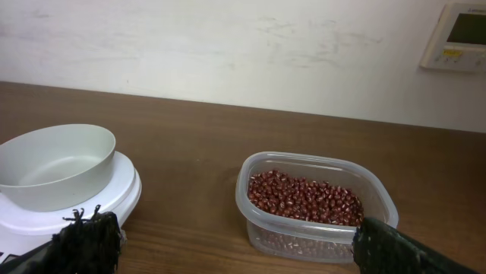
Q: For the fingertips to meet the scale located at (29, 227), what sideways, vertical and forward/back shift is required?
A: left by 8.2 in, down by 4.3 in, forward by 4.2 in
Q: How far is the bowl located at (56, 167) in front of your fingers, counting only the gripper's forward direction?
A: around 7.5 in
Q: How much lateral travel brings the tool tip in line with the bowl located at (56, 167)?
A: left by 9.2 in
